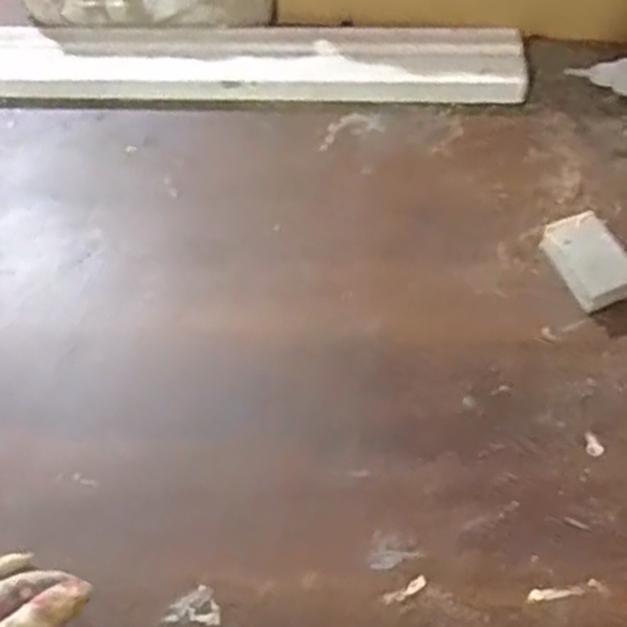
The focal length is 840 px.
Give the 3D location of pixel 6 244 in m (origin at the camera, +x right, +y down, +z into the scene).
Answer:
(-0.225, -0.051, 0.599)

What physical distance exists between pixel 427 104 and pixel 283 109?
0.111 meters

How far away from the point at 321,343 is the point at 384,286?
0.201ft

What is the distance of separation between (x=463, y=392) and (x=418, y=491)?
0.234ft

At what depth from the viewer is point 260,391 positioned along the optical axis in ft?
1.757

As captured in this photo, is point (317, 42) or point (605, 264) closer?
point (605, 264)

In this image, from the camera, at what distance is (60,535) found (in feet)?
1.590

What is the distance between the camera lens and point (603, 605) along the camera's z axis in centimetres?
46.2

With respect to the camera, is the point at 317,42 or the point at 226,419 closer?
the point at 226,419

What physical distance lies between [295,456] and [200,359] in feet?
0.300

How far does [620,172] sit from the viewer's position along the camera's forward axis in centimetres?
61.3

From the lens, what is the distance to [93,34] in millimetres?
675

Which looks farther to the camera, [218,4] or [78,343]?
[218,4]

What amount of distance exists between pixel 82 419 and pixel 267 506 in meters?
0.133

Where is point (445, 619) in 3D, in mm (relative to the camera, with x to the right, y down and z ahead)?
(70, 163, 458)

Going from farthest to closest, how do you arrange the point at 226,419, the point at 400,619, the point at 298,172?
the point at 298,172
the point at 226,419
the point at 400,619

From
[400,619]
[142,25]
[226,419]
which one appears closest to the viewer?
[400,619]

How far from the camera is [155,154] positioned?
624 millimetres

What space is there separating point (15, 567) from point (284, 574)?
150 mm

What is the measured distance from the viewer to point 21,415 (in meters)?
0.532

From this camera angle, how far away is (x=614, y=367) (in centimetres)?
53.6

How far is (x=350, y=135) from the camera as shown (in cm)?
63.6

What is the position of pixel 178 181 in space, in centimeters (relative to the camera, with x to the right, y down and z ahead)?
(-10.0, -9.7, 61.1)
